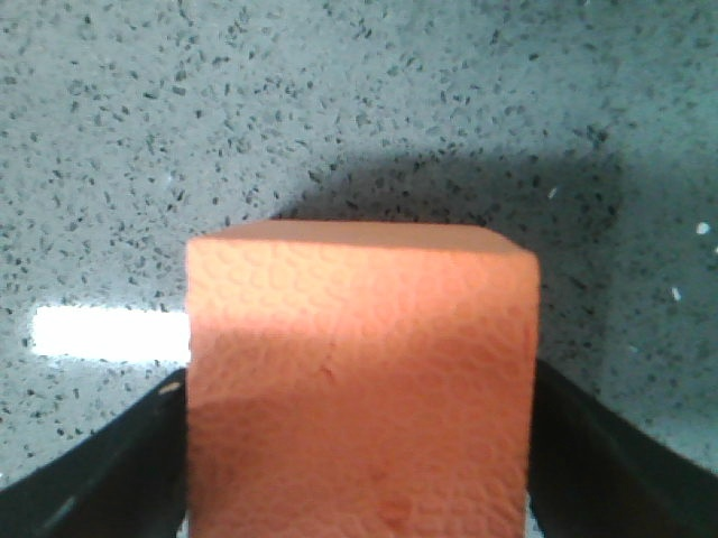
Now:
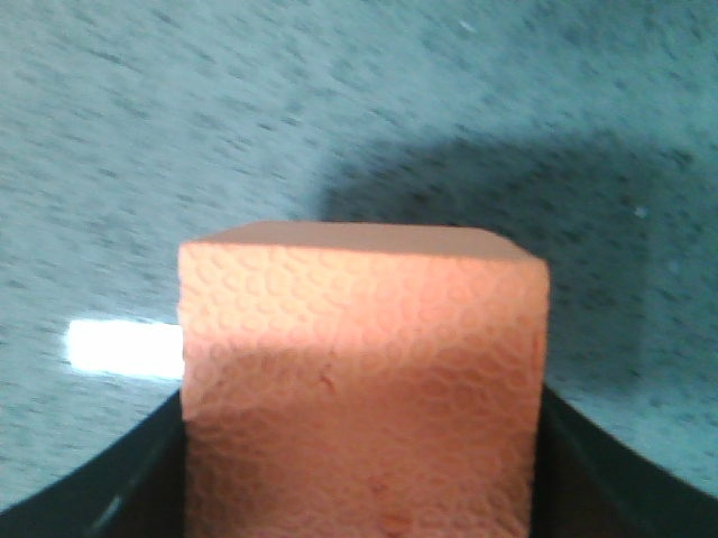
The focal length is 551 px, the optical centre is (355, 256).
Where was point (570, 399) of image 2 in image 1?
hidden
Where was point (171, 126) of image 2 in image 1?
[32, 94]
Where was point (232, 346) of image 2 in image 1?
moved
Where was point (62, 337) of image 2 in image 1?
out of view
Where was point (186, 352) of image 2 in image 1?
moved
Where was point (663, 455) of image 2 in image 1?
hidden
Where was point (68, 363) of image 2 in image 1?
out of view
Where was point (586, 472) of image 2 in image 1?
on the gripper
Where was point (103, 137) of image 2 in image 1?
out of view
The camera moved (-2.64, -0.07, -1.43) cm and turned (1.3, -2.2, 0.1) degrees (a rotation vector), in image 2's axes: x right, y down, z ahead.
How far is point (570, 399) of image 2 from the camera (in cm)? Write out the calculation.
Match in image 1: hidden, so can't triangulate
Depth ≈ 17.2 cm
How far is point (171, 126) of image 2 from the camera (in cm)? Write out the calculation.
Match in image 1: (32, 94)
Lens distortion: small
Without the rotation = (32, 94) rotated by (-1.3, 2.2, -0.1) degrees = (61, 111)
Disparity in x = 61 − 171 = -110 px
Pixels from centre = 61 − 355 = -294 px
Depth = (focal length × move right − pixels from centre × move ahead) ÷ disparity = (551 × (-2.64) − (-294) × (-1.43)) ÷ (-110) = (-1454.64 − 420.42) ÷ (-110) = -1875.06 ÷ (-110) = 17.0 cm
